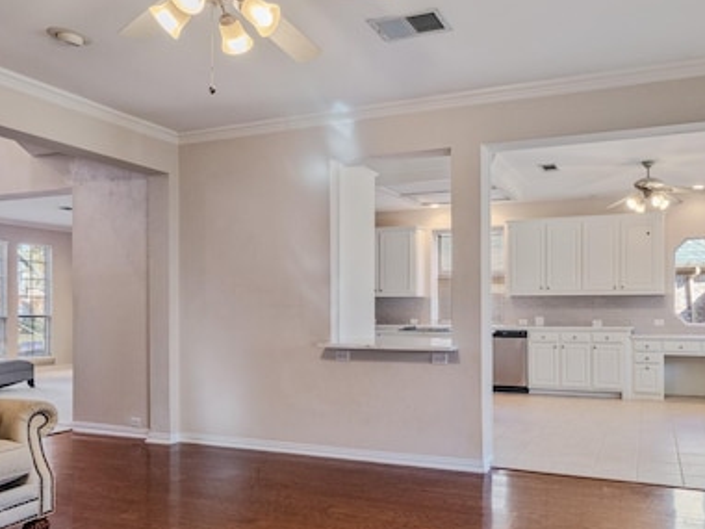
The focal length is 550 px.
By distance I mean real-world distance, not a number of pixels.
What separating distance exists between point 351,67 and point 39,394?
6971mm

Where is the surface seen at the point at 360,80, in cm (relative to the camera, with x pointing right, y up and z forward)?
(8, 121, 381)

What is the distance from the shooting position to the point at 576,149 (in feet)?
16.6

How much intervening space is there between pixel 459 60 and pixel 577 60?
729mm

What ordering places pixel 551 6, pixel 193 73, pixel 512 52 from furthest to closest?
1. pixel 193 73
2. pixel 512 52
3. pixel 551 6

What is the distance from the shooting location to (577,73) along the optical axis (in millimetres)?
3472

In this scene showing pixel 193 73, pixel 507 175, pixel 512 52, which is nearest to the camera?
pixel 512 52

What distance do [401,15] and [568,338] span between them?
5.12m

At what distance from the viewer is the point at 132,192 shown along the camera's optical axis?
18.2ft

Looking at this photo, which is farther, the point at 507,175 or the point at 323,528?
the point at 507,175

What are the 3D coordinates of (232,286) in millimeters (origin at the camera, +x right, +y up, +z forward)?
(-985, -209, 4911)

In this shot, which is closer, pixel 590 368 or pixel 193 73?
pixel 193 73

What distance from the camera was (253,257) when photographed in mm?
4827

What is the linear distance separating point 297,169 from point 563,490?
10.4 feet

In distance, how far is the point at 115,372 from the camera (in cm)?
548

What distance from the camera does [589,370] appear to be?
6604mm

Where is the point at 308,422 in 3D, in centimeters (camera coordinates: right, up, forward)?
(-34, -130, 449)

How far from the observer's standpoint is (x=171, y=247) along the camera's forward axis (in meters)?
5.13

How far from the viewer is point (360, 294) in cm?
486

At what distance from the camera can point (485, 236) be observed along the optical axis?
12.7 feet

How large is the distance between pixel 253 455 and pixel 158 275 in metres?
1.79

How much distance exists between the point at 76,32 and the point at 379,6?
5.64 ft

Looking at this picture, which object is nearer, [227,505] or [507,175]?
[227,505]
